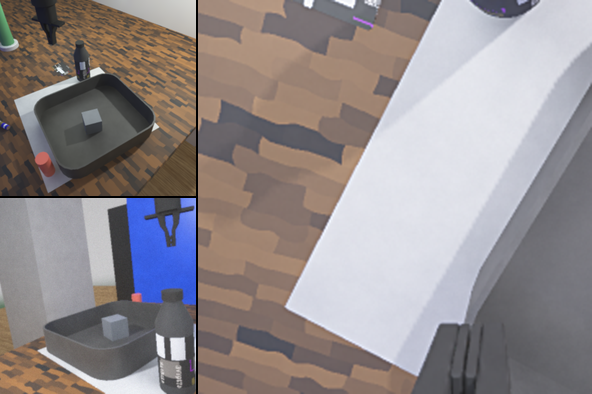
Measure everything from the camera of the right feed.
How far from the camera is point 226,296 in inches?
15.56

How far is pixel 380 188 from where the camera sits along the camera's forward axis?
13.61 inches

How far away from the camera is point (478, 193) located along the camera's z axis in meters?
0.330

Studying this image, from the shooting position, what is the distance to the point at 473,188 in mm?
330

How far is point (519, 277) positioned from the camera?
0.334 metres
